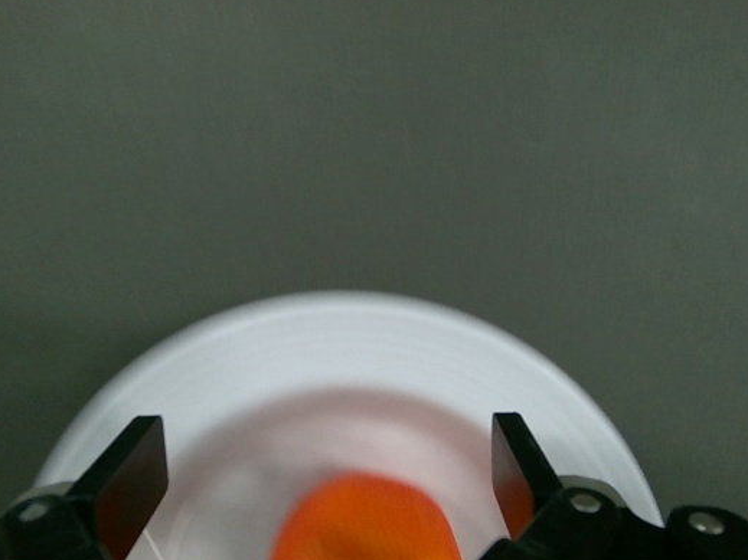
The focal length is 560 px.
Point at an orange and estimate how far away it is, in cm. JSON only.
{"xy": [365, 530], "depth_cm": 19.5}
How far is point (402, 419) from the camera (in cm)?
20.3
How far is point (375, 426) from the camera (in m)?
0.208
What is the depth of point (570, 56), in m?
0.219
